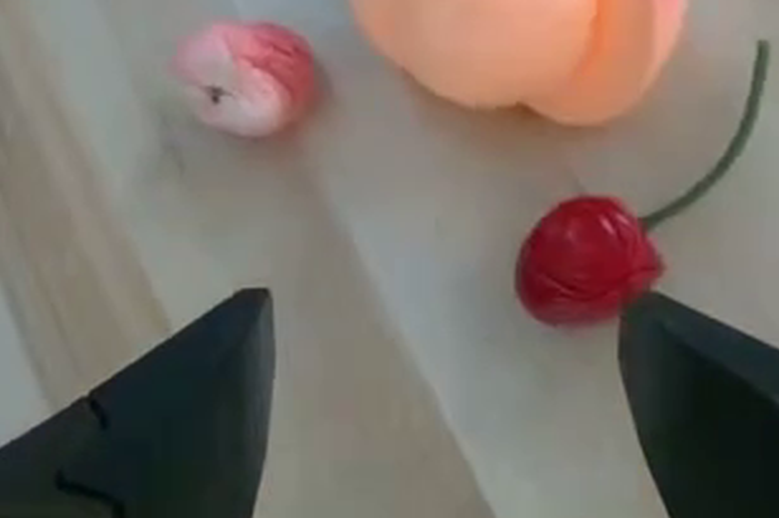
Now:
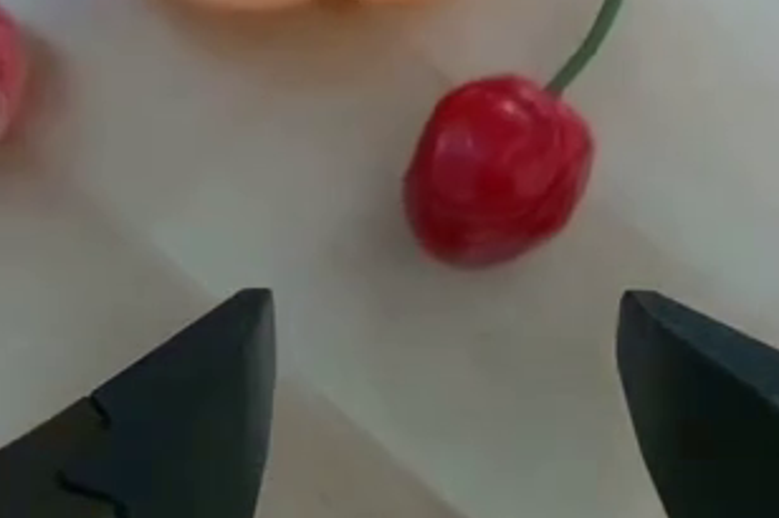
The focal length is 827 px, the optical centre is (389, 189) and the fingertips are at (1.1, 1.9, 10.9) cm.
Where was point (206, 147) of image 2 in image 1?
[404, 181]
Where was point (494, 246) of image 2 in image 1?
[567, 311]
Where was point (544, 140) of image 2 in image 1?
[620, 252]
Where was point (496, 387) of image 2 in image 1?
[538, 413]
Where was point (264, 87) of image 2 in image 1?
[456, 153]
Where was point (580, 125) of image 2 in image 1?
[653, 251]
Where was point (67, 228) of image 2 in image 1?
[299, 204]
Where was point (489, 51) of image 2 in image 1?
[619, 179]
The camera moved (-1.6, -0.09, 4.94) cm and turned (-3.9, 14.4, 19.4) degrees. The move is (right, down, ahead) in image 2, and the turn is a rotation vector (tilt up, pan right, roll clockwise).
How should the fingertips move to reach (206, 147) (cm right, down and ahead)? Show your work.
In image 1: (404, 181)
Lens distortion: small
Corrected for the turn = (404, 181) rotated by (3.9, -14.4, -19.4) degrees = (183, 155)
Shift in x = 183 - 206 = -23 px
Pixels from centre = 183 - 389 = -206 px
Depth = (focal length × move right - pixels from centre × move ahead) / shift = (827 × (-1.6) - (-206) × 4.94) / (-23) = (-1323.2 - (-1017.64)) / (-23) = -305.56 / (-23) = 13.3 cm
Right of the camera = (x - centre x) × depth / focal length = (206 - 389) × 13.3 / 827 = -2.9 cm
Down from the camera = (y - centre y) × depth / focal length = (147 - 189) × 13.3 / 827 = -0.7 cm
Offset = (right, down, depth) - fingertips = (-2.9, -0.7, 13.3) - (1.1, 1.9, 10.9) = (-4.0, -2.6, 2.4) cm
Between the fingers? no
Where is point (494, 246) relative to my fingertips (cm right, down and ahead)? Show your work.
In image 1: (567, 311)
Lens distortion: small
Corrected for the turn = (567, 311) rotated by (3.9, -14.4, -19.4) degrees = (380, 223)
Shift in x = 380 - 494 = -114 px
Pixels from centre = 380 - 389 = -9 px
Depth = (focal length × move right - pixels from centre × move ahead) / shift = (827 × (-1.6) - (-9) × 4.94) / (-114) = (-1323.2 - (-44.46)) / (-114) = -1278.74 / (-114) = 11.2 cm
Right of the camera = (x - centre x) × depth / focal length = (494 - 389) × 11.2 / 827 = 1.4 cm
Down from the camera = (y - centre y) × depth / focal length = (246 - 189) × 11.2 / 827 = 0.8 cm
Offset = (right, down, depth) - fingertips = (1.4, 0.8, 11.2) - (1.1, 1.9, 10.9) = (0.3, -1.1, 0.3) cm
Between the fingers? maybe
